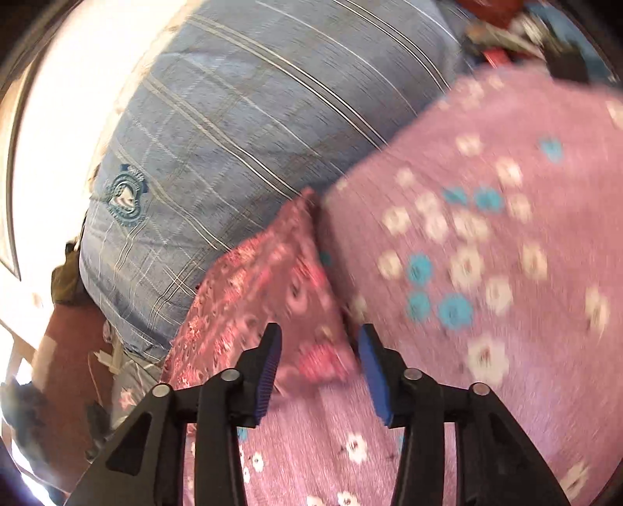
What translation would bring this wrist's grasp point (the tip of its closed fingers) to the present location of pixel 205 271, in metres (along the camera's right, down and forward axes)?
(-0.220, -0.025, 0.313)

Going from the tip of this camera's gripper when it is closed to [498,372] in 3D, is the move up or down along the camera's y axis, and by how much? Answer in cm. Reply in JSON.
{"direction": "down", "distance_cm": 2.9}

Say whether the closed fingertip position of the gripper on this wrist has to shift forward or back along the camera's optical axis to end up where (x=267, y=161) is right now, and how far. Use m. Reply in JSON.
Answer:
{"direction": "forward", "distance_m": 0.215}

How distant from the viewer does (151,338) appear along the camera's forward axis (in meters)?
0.553

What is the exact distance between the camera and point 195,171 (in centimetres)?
34.1

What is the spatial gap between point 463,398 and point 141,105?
551mm

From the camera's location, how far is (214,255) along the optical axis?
16.73 inches

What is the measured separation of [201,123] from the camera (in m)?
0.297

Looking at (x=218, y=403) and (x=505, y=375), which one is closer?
(x=218, y=403)

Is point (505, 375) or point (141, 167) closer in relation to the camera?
point (505, 375)

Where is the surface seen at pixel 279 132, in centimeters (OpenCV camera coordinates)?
(-5.4, -19.9, 31.8)

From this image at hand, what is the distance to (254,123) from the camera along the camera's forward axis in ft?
1.002

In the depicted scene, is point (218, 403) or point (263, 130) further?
point (263, 130)

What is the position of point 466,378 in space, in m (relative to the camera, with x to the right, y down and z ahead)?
(0.096, 0.072, 0.119)

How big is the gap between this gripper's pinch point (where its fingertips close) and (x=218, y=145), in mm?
332

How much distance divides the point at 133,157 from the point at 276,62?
1.025ft

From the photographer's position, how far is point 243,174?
35.5 centimetres

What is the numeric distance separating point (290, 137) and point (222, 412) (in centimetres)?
35.4

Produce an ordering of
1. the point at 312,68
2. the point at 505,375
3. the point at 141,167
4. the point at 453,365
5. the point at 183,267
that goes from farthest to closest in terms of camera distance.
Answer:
the point at 183,267 > the point at 141,167 > the point at 312,68 > the point at 453,365 > the point at 505,375

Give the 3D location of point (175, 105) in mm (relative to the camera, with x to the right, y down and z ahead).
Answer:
(-231, -264, 280)

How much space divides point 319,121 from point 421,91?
0.167m

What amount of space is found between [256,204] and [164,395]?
0.354 m

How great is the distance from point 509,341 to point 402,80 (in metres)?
0.354

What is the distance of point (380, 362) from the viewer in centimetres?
8.5

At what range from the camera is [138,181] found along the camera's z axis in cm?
34.7

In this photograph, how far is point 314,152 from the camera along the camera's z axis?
33.4 cm

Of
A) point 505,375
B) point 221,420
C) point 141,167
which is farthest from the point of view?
point 141,167
